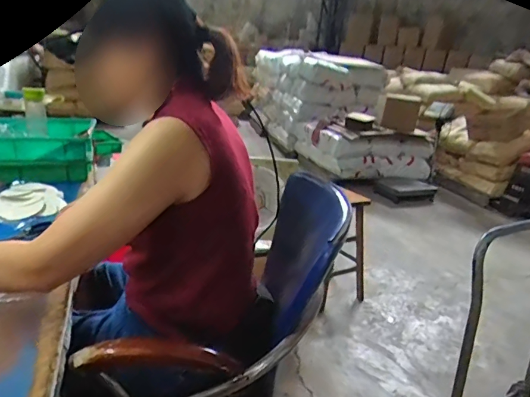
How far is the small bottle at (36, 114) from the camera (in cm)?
134.3
